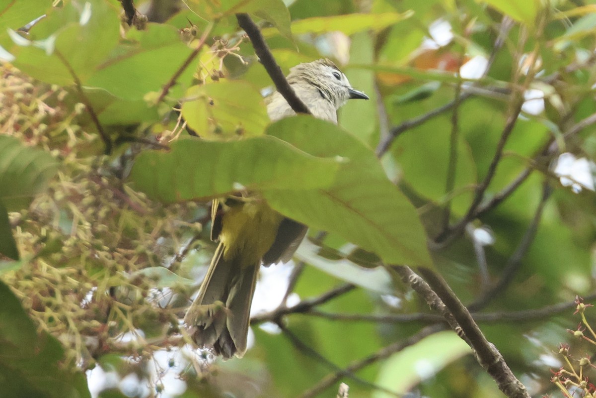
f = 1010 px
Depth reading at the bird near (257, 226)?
approx. 0.639 meters

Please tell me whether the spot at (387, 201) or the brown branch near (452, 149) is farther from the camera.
the brown branch near (452, 149)

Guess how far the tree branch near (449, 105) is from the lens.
approx. 0.691 meters

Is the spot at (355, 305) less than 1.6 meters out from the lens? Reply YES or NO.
YES

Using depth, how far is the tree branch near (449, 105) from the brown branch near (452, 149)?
approx. 0.054 meters

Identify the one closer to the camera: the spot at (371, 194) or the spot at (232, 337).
the spot at (371, 194)

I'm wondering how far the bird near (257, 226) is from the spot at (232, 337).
approx. 0.096 meters

